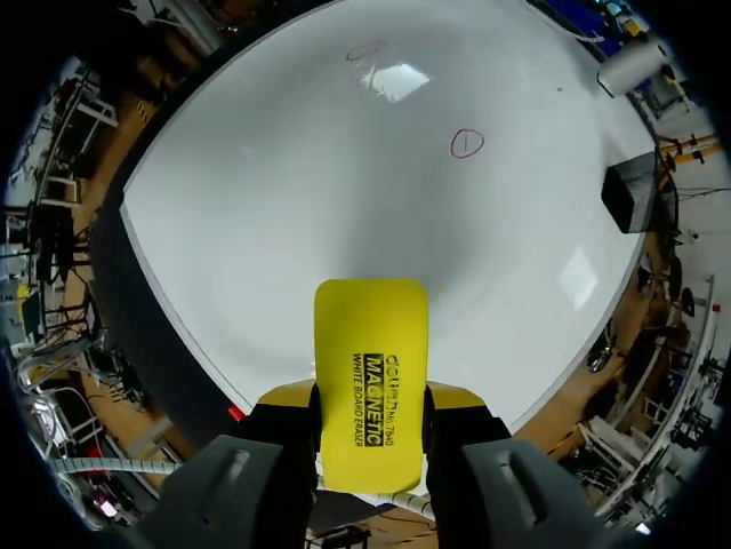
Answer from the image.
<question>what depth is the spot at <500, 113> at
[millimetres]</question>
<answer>178 millimetres</answer>
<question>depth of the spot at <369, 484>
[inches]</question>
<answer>3.3 inches</answer>
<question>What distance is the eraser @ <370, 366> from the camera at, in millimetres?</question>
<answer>97 millimetres</answer>
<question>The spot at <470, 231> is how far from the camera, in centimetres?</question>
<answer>18.8 centimetres</answer>
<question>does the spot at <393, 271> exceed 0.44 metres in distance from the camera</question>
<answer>Nope</answer>
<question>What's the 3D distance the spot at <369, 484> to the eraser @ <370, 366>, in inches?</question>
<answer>2.4 inches</answer>
